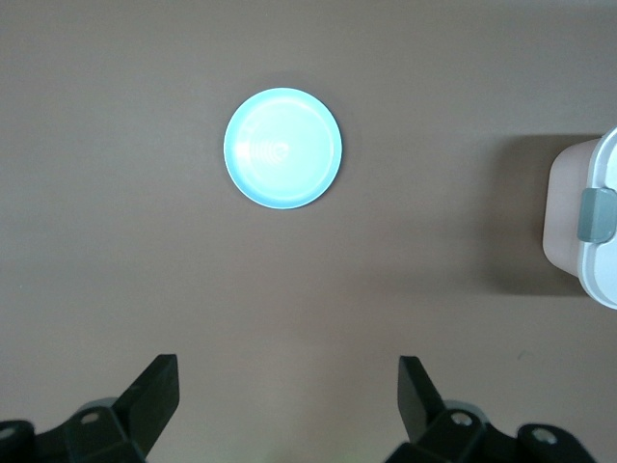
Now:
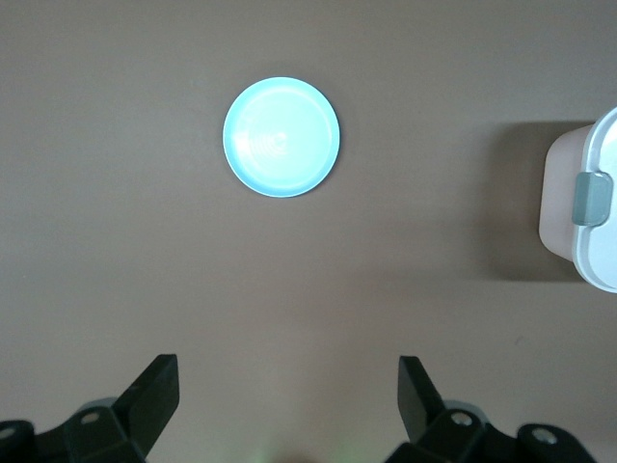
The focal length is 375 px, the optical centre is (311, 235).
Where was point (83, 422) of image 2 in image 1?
on the gripper
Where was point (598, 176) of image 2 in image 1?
[604, 192]
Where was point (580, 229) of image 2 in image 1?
[586, 245]
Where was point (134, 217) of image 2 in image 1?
[133, 227]
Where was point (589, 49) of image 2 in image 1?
[594, 62]
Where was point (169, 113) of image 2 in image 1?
[169, 123]
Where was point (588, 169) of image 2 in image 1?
[594, 185]
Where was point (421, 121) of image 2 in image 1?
[424, 132]
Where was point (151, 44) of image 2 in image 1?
[153, 54]
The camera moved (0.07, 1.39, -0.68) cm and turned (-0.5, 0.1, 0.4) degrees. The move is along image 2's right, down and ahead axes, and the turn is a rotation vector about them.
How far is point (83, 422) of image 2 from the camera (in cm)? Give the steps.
Match in image 1: it moves with the camera, so can't triangulate
Estimated depth ≈ 10.2 cm
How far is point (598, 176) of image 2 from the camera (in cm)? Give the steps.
Match in image 1: (604, 192)
Lens distortion: small
With the camera's turn undone = (604, 192) rotated by (0.5, -0.1, -0.4) degrees = (603, 187)
Parallax in y = 187 − 176 = 11 px
Pixels from centre = 187 − 235 = -48 px
Depth = (focal length × move down − pixels from centre × move ahead) / parallax = (375 × 1.39 − (-48) × (-0.68)) / 11 = (521.25 − 32.64) / 11 = 488.61 / 11 = 44.4 cm
